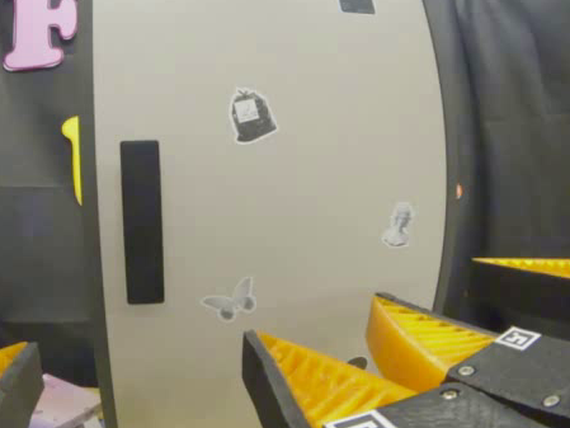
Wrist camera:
Please estimate how far the surface at (268, 177) lies from the surface at (455, 282). A rough figure will do. Don't use digits.
Answer:
Nine hundred fifty-three millimetres.
Estimate the camera's range to the surface at (27, 159). A rough figure will do. Don't use digits.
Answer:
Eight hundred seventy-six millimetres.
The surface at (112, 62) and the surface at (175, 137): distance? A rough figure will do. Don't use digits.
Answer:
One hundred two millimetres.
How far back from the lens is the surface at (175, 137)? A rough figure will do. Don't use digits.
Answer:
Three hundred fifty-seven millimetres.
how far away is the surface at (455, 282) from the camera in this shot
A rough figure will do. Don't use digits.
Answer:
One thousand one hundred twenty-seven millimetres.
Camera-to-surface at (112, 62) range? A rough figure will do. Don't use digits.
Answer:
Three hundred twenty-seven millimetres.
